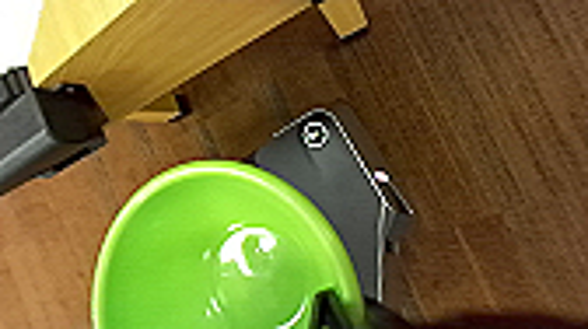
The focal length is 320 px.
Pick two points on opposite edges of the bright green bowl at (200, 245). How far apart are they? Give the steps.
Real size: about 11.6 cm
Edge pixels: (103, 245), (341, 245)
Size in pixels = 341 - 103 = 238 px
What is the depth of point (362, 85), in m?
0.926
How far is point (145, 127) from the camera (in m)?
1.300
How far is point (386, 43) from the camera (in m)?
0.888
